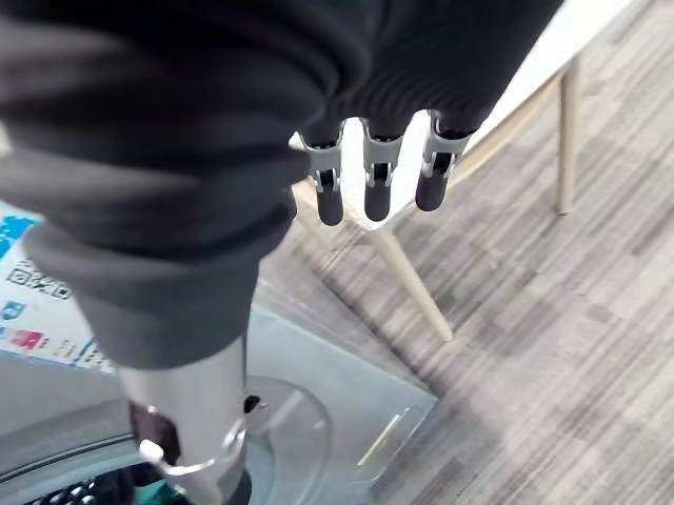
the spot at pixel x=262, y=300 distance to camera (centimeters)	25.0
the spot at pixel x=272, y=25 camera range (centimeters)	3.7
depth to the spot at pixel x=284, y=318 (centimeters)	25.2
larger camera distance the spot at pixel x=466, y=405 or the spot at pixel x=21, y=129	spot at pixel x=466, y=405
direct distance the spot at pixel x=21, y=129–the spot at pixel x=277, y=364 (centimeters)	24.0
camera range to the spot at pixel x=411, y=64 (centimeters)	6.1
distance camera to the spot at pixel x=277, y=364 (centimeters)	26.2
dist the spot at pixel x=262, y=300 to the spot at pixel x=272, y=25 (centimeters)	22.2
